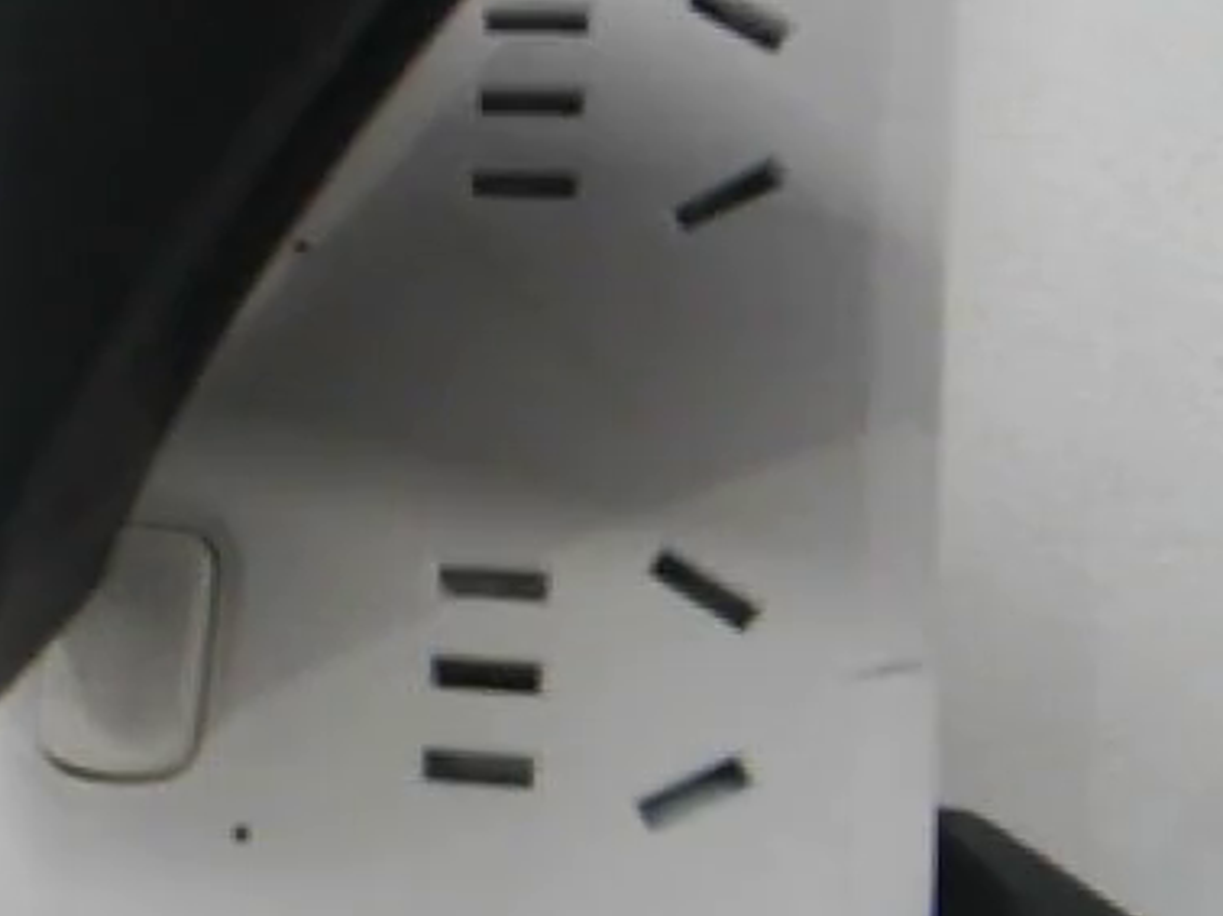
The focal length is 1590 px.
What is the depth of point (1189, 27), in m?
0.14
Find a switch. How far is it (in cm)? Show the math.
Location: (127, 671)
Opposite edges: (116, 777), (139, 529)
Apparent size = sqrt((139 - 116)^2 + (777 - 529)^2) = 249 px
Actual size: about 1.7 cm
Depth = focal length * actual size / apparent size = 1590 * 1.7 / 249 = 10.9 cm
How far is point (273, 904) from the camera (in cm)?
10.4
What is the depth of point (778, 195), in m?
0.11
